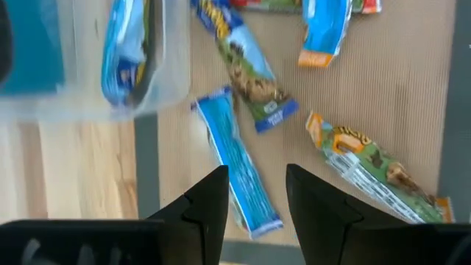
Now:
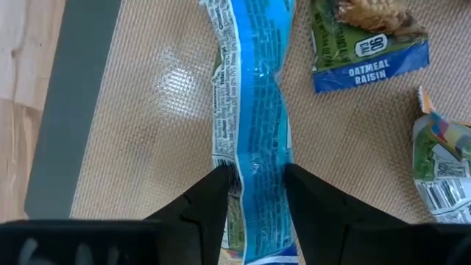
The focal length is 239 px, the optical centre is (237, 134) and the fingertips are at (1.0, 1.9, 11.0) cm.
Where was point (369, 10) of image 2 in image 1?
[261, 95]
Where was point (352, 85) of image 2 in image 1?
[273, 126]
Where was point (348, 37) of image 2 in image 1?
[259, 107]
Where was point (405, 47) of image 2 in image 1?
[285, 103]
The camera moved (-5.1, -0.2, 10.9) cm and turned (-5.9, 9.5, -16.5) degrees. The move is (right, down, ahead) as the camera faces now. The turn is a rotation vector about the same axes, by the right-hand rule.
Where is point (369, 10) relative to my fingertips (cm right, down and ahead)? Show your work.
Match in image 1: (261, 95)
Lens distortion: small
Without the rotation = (261, 95) rotated by (5.9, -9.5, 16.5) degrees = (236, 73)
Shift in x = 236 − 369 = -133 px
Pixels from centre = 236 − 237 = -1 px
Depth = (focal length × move right − pixels from centre × move ahead) ÷ shift = (239 × (-5.1) − (-1) × 10.9) ÷ (-133) = (-1218.9 − (-10.9)) ÷ (-133) = -1208 ÷ (-133) = 9.1 cm
Right of the camera = (x − centre x) × depth ÷ focal length = (369 − 237) × 9.1 ÷ 239 = 5.0 cm
Down from the camera = (y − centre y) × depth ÷ focal length = (10 − 134) × 9.1 ÷ 239 = -4.7 cm
Offset = (right, down, depth) − fingertips = (5.0, -4.7, 9.1) − (1.0, 1.9, 11.0) = (4.0, -6.6, -1.9) cm
Between the fingers? no
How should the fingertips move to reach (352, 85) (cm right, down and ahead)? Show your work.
Match in image 1: (273, 126)
Lens distortion: small
Without the rotation = (273, 126) rotated by (5.9, -9.5, 16.5) degrees = (238, 107)
Shift in x = 238 − 352 = -114 px
Pixels from centre = 238 − 237 = 1 px
Depth = (focal length × move right − pixels from centre × move ahead) ÷ shift = (239 × (-5.1) − 1 × 10.9) ÷ (-114) = (-1218.9 − 10.9) ÷ (-114) = -1229.8 ÷ (-114) = 10.8 cm
Right of the camera = (x − centre x) × depth ÷ focal length = (352 − 237) × 10.8 ÷ 239 = 5.2 cm
Down from the camera = (y − centre y) × depth ÷ focal length = (85 − 134) × 10.8 ÷ 239 = -2.2 cm
Offset = (right, down, depth) − fingertips = (5.2, -2.2, 10.8) − (1.0, 1.9, 11.0) = (4.2, -4.1, -0.2) cm
Between the fingers? no
